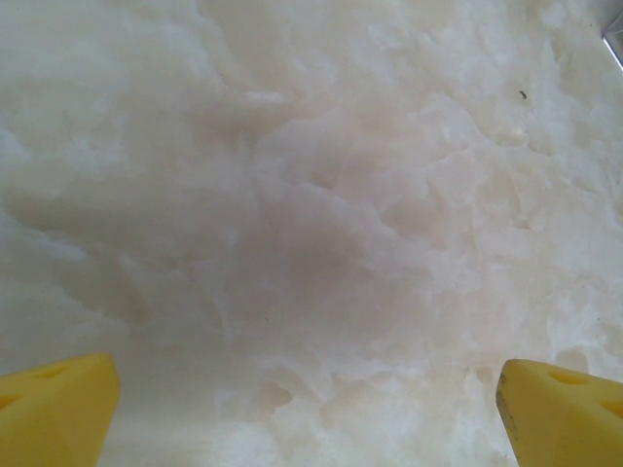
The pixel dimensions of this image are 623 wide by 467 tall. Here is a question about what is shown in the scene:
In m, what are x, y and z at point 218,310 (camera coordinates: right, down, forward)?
(-0.029, 0.025, 0.127)

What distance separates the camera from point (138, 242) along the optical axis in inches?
4.75

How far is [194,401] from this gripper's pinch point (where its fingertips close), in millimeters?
48

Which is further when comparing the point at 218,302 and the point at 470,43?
the point at 470,43

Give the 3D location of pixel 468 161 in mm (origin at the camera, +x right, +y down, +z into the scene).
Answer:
(78, -36, 181)

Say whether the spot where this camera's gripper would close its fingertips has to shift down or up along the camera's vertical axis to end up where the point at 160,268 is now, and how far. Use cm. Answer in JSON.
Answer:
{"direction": "up", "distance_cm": 2.4}

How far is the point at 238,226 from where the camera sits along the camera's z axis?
13.4 centimetres

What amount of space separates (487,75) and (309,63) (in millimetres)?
101

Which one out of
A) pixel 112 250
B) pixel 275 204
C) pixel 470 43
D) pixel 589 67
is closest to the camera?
pixel 112 250

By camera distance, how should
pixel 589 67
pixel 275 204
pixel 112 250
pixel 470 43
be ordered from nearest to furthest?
pixel 112 250 → pixel 275 204 → pixel 470 43 → pixel 589 67

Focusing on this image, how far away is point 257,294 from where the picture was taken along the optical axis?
0.436 feet

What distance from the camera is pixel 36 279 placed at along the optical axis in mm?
109

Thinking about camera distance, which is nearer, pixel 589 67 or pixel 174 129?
pixel 174 129

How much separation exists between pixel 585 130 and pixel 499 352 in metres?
0.146

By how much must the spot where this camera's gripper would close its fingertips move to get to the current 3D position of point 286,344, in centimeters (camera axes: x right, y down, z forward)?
(-0.7, 0.4, 4.1)

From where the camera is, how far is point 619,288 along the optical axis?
21.2 centimetres

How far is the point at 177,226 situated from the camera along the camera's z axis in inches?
4.96

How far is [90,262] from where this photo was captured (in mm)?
115

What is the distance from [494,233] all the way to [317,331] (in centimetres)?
10.2

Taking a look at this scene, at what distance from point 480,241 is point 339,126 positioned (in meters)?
0.085

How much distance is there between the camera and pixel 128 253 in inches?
4.69

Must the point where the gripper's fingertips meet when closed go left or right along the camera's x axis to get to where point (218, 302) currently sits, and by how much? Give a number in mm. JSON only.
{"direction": "left", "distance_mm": 30}

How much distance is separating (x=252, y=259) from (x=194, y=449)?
6.3 cm

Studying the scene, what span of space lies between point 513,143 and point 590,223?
67 mm

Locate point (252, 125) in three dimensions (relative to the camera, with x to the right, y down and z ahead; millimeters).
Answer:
(-19, -41, 141)

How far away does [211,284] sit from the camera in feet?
0.418
